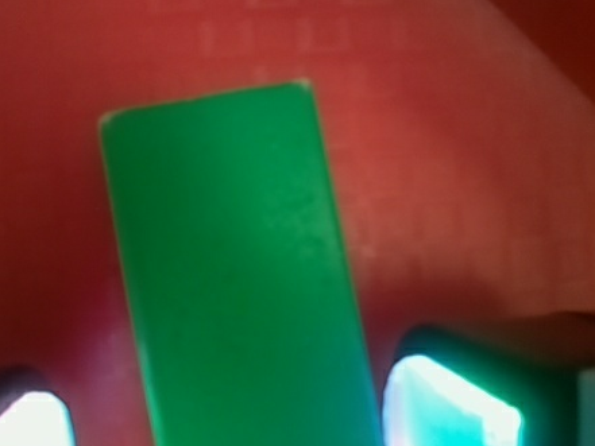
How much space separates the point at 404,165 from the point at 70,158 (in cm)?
5.4

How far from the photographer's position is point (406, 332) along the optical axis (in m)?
0.074

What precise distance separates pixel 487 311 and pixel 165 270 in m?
0.054

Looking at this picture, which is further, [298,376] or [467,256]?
[467,256]

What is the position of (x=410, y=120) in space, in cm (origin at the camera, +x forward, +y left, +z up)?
(7.6, -1.9, 1.7)

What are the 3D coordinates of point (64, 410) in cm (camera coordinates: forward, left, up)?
(6.4, 3.6, -2.9)

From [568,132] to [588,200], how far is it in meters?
0.012

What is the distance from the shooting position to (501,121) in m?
0.079

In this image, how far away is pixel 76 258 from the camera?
66mm

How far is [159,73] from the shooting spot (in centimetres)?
7.0

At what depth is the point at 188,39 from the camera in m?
0.071

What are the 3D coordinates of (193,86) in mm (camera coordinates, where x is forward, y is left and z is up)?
(71, 16, 22)

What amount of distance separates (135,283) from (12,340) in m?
0.030

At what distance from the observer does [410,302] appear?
7.5 centimetres

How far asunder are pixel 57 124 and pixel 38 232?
1.8 centimetres

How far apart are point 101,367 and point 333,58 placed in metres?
0.062

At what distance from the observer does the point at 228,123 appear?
0.055 m

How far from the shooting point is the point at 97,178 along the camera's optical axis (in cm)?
6.7

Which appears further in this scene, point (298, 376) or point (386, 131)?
point (386, 131)

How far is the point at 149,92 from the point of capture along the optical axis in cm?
6.9

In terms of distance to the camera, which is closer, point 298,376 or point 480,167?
point 298,376
